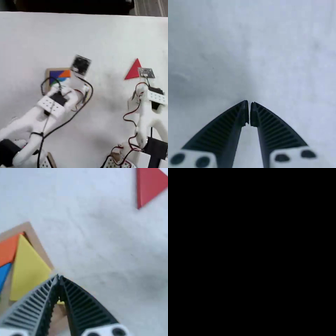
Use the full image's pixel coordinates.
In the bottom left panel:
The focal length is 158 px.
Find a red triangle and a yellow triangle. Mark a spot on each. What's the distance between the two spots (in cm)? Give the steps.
Red triangle: pixel (150, 183), depth ≈ 23.1 cm
Yellow triangle: pixel (27, 268), depth ≈ 18.8 cm
Difference across the image ≈ 20.7 cm
Depth difference = 23.1 - 18.8 = 4.3 cm
Straight-line distance = √(difference across the image² + depth difference²) = √(20.7² + 4.3²) = 21.1 cm
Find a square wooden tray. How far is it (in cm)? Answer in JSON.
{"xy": [38, 243], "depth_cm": 20.0}
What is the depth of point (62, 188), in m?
0.227
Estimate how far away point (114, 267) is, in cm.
19.5
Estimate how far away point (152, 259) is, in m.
0.199
